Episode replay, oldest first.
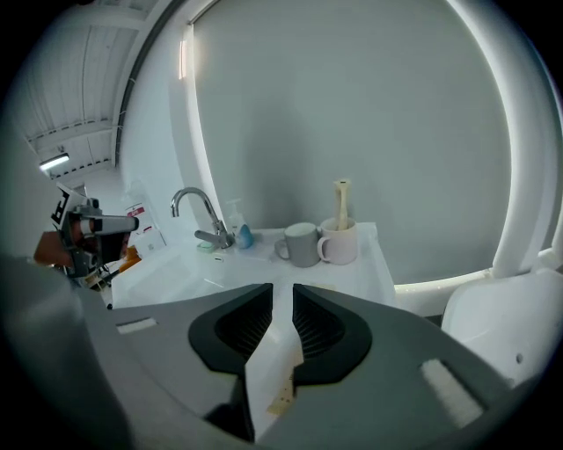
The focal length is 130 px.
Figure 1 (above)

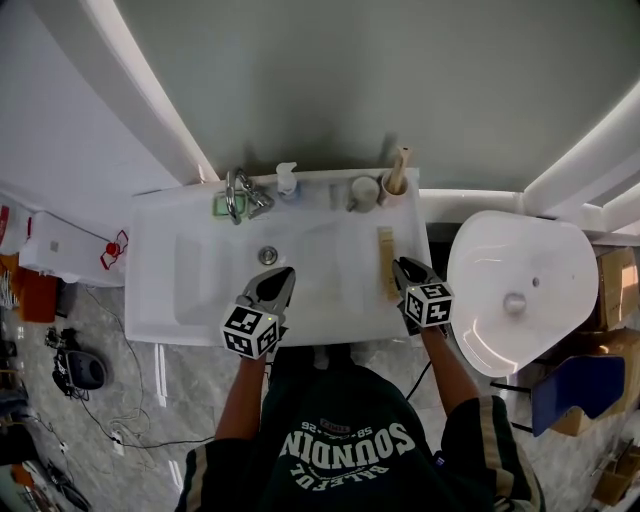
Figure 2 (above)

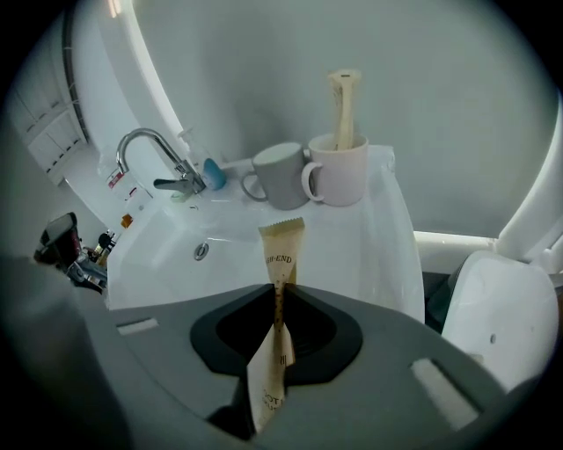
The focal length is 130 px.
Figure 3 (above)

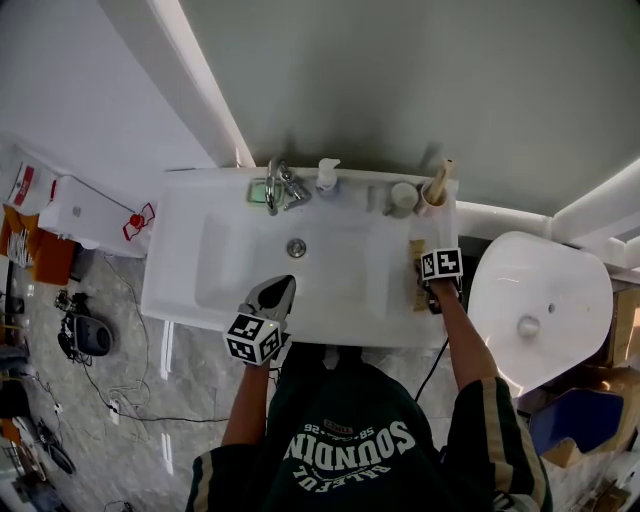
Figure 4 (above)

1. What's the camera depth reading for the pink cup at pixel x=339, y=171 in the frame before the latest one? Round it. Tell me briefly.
Estimated at 16 cm.
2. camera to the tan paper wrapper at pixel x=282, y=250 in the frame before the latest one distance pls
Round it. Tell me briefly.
Looks like 12 cm.
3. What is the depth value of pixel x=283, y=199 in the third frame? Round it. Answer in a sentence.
It's about 22 cm away.
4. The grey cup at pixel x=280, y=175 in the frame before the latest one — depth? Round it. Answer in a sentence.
The depth is 18 cm.
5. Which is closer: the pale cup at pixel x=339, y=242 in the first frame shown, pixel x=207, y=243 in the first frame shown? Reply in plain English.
Looks like the pale cup at pixel x=339, y=242 in the first frame shown.
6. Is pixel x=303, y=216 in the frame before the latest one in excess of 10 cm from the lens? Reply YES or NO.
YES
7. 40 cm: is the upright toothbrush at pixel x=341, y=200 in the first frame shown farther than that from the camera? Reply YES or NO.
NO
